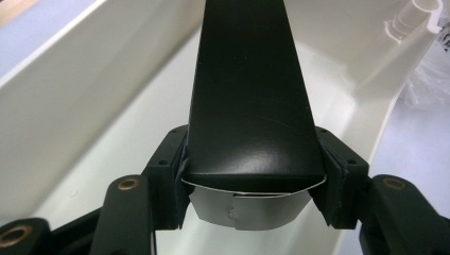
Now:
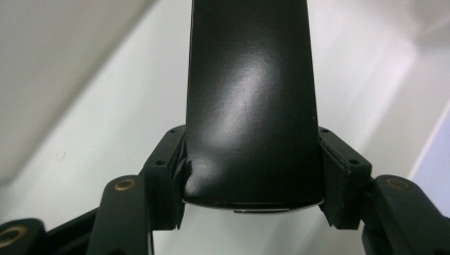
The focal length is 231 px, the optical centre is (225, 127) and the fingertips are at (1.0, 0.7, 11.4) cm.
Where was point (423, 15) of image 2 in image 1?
[356, 76]
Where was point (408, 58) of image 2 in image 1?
[349, 107]
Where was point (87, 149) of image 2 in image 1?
[97, 187]
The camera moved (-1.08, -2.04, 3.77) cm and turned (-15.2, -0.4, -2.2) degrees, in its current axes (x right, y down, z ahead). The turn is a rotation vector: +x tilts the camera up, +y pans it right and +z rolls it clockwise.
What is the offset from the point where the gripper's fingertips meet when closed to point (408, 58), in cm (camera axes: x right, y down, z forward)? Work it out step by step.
In image 1: (349, 107)
Lens distortion: small
Corrected for the turn = (349, 107) rotated by (15.2, 0.4, 2.2) degrees = (360, 47)
Parallax in x = 360 - 408 = -48 px
Pixels from centre = 360 - 225 = 135 px
Depth = (focal length * move right - pixels from centre * move ahead) / parallax = (231 * (-1.08) - 135 * 3.77) / (-48) = (-249.48 - 508.95) / (-48) = -758.43 / (-48) = 15.8 cm
Right of the camera: about 12.7 cm
Down from the camera: about -4.8 cm
From the fingertips = (right, down, depth) - fingertips = (12.7, -4.8, 15.8) - (1.0, 0.7, 11.4) = (11.7, -5.5, 4.4) cm
Between the fingers? no
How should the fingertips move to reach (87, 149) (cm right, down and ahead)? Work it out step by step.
In image 1: (97, 187)
Lens distortion: small
Corrected for the turn = (97, 187) rotated by (15.2, 0.4, 2.2) degrees = (102, 120)
Parallax in y = 120 - 149 = -29 px
Pixels from centre = 120 - 127 = -7 px
Depth = (focal length * move down - pixels from centre * move ahead) / parallax = (231 * (-2.04) - (-7) * 3.77) / (-29) = (-471.24 - (-26.39)) / (-29) = -444.85 / (-29) = 15.3 cm
Right of the camera = (x - centre x) * depth / focal length = (87 - 225) * 15.3 / 231 = -9.1 cm
Down from the camera = (y - centre y) * depth / focal length = (149 - 127) * 15.3 / 231 = 1.5 cm
From the fingertips = (right, down, depth) - fingertips = (-9.1, 1.5, 15.3) - (1.0, 0.7, 11.4) = (-10.1, 0.8, 3.9) cm
Between the fingers? no
